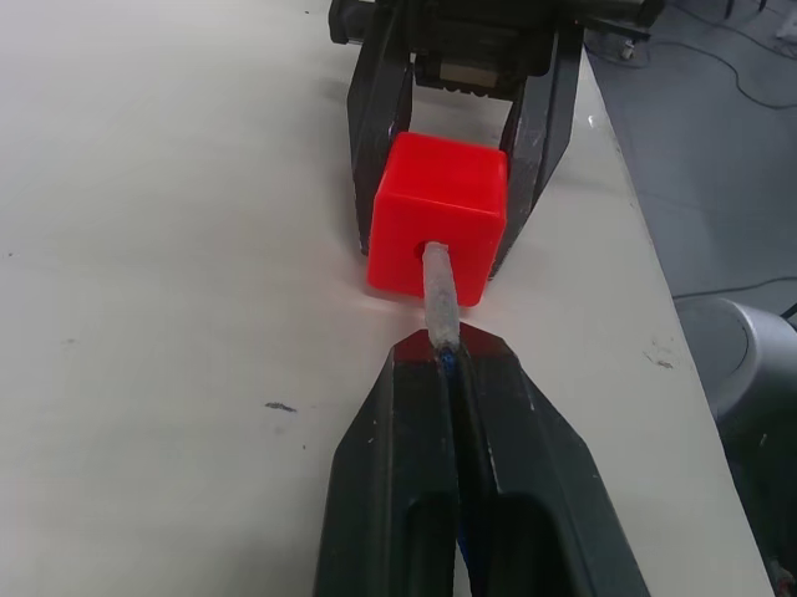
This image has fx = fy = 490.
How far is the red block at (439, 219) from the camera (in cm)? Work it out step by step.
Actual span ≈ 2.9 cm
Edges: (374, 207), (503, 232)
Apparent span = √((503 - 374)² + (232 - 207)²) = 131 px
Distance = focal length · actual span / apparent span = 490 · 2.9 / 131 = 10.8 cm
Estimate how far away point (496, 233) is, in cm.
10.9
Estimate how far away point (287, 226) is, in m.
0.14
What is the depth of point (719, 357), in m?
0.32
